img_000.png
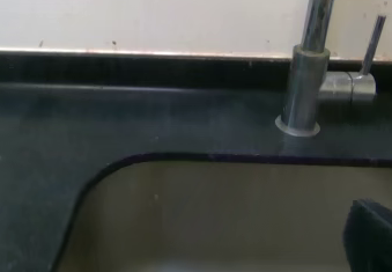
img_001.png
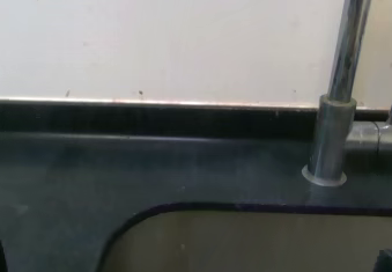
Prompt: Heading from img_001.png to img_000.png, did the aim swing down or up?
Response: down

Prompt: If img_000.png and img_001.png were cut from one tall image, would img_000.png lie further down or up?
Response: down

